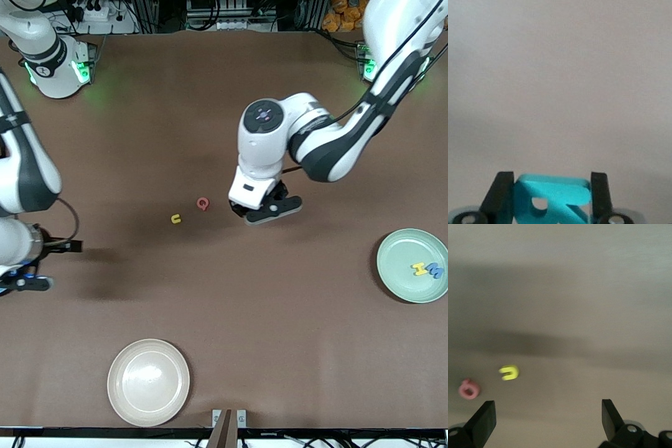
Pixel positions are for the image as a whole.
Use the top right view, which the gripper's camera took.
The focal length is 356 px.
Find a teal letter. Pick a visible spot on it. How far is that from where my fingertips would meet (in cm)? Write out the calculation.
Where the fingertips would meet: pixel (551, 203), depth ≈ 16.4 cm
Teal letter: pixel (551, 207), depth ≈ 14.3 cm
Forward = object depth - fingertip depth = 14.3 - 16.4 = -2.1 cm
Right of the fingertips ≈ 0.2 cm
Down from the fingertips ≈ -0.7 cm
Straight-line distance = √(forward² + right² + down²) = √((-2.1)² + 0.2² + (-0.7)²) = 2.2 cm
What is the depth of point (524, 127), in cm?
31.6
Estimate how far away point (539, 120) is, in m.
0.32
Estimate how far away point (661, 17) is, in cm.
31.4
